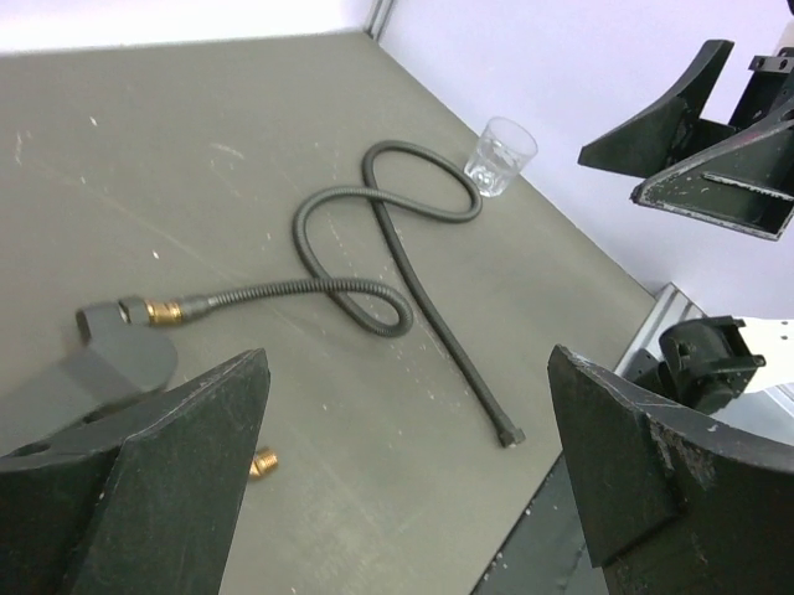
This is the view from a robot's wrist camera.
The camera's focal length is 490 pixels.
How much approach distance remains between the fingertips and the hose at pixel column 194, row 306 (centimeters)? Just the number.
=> 18.0
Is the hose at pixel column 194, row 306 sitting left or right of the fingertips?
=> left
